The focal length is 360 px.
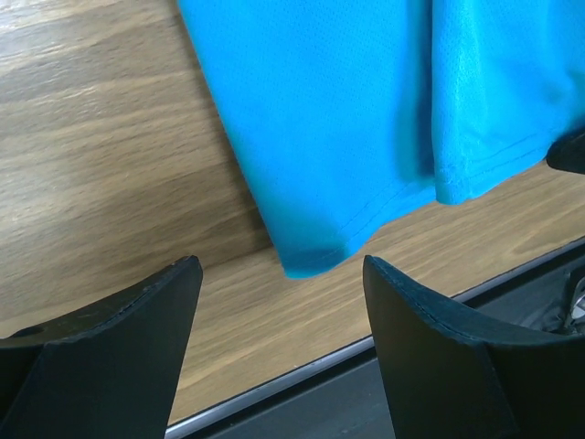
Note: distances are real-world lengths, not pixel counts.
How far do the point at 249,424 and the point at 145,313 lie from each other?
16.4 cm

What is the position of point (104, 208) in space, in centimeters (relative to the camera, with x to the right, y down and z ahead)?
(-7.2, -0.6, 13.4)

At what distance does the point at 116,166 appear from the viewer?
0.425ft

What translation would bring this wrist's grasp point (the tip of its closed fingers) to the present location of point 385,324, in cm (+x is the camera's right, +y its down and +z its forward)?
(3.6, 1.7, -3.0)

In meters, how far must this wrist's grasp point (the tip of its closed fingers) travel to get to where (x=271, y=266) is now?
0.028

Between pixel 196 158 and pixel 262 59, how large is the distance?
0.145 feet

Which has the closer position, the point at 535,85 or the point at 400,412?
the point at 400,412

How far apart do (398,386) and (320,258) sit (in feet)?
0.234

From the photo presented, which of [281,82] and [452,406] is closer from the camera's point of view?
[452,406]

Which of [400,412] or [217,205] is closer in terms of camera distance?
[400,412]

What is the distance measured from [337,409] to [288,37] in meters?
0.237

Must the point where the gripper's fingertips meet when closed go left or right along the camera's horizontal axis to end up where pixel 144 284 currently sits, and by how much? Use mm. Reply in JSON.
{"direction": "left", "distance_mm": 40}

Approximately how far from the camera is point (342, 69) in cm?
13.9

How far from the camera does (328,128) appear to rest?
0.147 meters

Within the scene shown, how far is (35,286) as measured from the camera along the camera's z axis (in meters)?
0.138

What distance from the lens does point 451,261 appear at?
226mm

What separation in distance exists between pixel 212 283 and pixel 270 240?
0.034m

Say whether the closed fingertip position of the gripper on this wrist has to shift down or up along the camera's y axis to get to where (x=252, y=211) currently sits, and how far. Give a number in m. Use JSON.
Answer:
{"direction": "up", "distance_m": 0.022}

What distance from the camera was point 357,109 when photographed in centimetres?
14.8

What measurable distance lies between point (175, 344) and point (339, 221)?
8.4 cm

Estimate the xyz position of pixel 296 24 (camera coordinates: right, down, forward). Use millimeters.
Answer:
(1, -71, 125)

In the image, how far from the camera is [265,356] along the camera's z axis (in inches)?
7.98

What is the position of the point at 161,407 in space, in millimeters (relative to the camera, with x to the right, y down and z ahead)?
(-41, 56, 109)

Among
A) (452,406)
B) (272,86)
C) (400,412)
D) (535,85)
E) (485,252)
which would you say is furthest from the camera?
(485,252)

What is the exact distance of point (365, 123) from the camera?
15.2 centimetres

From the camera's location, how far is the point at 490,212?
219 mm

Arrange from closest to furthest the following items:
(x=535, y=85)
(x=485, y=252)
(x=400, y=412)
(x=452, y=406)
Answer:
(x=452, y=406) → (x=400, y=412) → (x=535, y=85) → (x=485, y=252)
